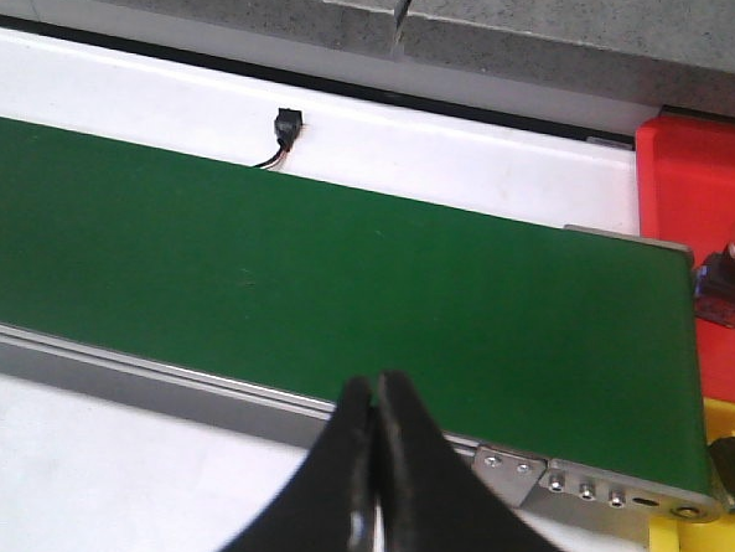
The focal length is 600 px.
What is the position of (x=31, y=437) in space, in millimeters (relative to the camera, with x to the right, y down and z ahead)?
(-193, 92, 359)

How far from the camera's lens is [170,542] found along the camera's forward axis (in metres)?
0.328

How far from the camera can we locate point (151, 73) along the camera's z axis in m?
0.544

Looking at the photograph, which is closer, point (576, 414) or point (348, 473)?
point (348, 473)

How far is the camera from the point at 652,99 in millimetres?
455

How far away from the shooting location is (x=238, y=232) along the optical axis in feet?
1.185

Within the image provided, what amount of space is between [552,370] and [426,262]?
0.297 feet

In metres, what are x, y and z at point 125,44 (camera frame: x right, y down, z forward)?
(-0.225, -0.216, 0.569)

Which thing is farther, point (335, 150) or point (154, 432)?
point (335, 150)

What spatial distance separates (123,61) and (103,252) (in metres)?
0.277

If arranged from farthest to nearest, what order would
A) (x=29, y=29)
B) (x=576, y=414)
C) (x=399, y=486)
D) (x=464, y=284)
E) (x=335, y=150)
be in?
(x=29, y=29)
(x=335, y=150)
(x=464, y=284)
(x=576, y=414)
(x=399, y=486)

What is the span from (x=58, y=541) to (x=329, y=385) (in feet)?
0.546

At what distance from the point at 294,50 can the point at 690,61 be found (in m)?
0.311

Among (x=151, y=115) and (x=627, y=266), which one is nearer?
(x=627, y=266)

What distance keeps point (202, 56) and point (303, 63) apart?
3.92 inches

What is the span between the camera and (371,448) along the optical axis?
0.088 m

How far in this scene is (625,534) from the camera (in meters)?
0.334

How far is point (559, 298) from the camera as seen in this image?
0.336 m

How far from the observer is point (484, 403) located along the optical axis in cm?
30.0

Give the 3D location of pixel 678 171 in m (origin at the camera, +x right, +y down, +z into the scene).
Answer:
(0.250, -0.084, 0.486)

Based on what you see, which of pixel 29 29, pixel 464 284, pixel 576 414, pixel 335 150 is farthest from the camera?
pixel 29 29

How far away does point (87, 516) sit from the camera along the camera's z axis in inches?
13.19

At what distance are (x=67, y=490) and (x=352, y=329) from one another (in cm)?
18.1
